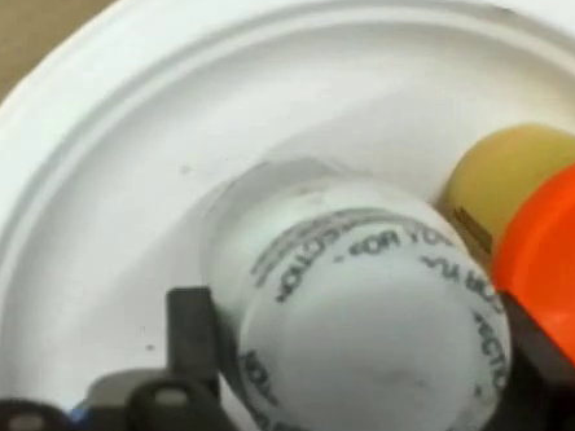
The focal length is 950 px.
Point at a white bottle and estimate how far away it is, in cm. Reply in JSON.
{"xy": [352, 291], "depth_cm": 14.1}
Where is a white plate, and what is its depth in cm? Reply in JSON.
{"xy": [352, 42], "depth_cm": 21.5}
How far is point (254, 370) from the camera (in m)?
0.143
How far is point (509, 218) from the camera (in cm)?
19.6
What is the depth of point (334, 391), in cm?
14.2
